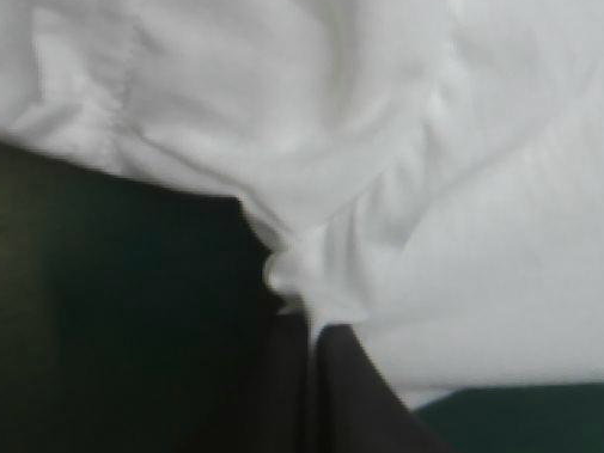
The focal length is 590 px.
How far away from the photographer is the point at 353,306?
0.125 metres

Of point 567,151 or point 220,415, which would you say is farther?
point 567,151

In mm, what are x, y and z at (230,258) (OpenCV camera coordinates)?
(-16, 7, 129)

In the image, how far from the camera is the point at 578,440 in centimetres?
14.6

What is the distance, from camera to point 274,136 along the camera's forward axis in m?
0.117

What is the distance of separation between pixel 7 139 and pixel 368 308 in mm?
81

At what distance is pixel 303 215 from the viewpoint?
0.120m

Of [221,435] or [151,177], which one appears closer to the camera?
[221,435]

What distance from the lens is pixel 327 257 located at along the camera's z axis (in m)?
0.123

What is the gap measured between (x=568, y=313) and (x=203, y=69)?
0.096 metres

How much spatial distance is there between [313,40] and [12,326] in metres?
0.087

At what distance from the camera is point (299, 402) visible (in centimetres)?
8.9

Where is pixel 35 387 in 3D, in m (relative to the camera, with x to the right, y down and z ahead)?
(-0.058, 0.035, 0.132)

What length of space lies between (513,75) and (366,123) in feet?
0.108

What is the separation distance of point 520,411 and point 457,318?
32mm

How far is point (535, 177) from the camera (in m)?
0.129

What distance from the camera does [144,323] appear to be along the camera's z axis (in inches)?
5.14

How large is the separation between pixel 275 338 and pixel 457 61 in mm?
67

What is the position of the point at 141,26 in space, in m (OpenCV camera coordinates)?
(-0.031, -0.038, 0.112)

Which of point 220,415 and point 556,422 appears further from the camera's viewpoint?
point 556,422

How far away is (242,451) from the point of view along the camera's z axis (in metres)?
0.073
